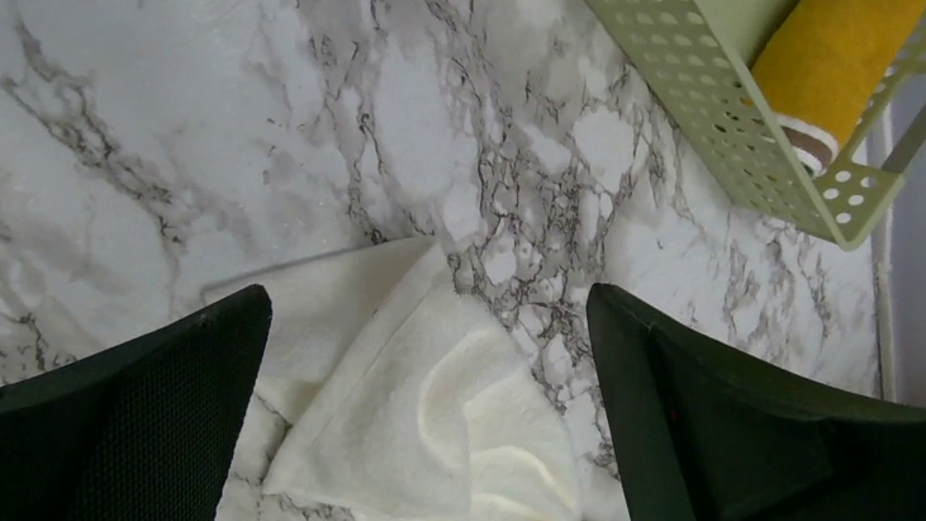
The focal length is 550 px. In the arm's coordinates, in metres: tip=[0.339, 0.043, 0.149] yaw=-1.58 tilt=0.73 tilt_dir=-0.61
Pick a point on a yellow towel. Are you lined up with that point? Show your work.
Yellow towel: at (831, 50)
Going straight down, the gripper lands at: (309, 192)
Error right in the image ≈ 0.309 m
Error up in the image ≈ 0.068 m
Image right, in the arm's axes = (cos(yaw), sin(yaw)) = (cos(-1.58), sin(-1.58)) = (-0.009, -1.000)
Image up, in the arm's axes = (-sin(yaw), cos(yaw)) = (1.000, -0.009)
Move = error right · image right + error up · image up = 0.309 · (-0.009, -1.000) + 0.068 · (1.000, -0.009) = (0.065, -0.310) m
Goal = tip + move = (0.339, 0.043) + (0.065, -0.310) = (0.404, -0.267) m
Length of the move = √(0.065² + (-0.310)²) = 0.317 m
Lined up (within 0.02 m)? 0.317 ≥ 0.02, so no
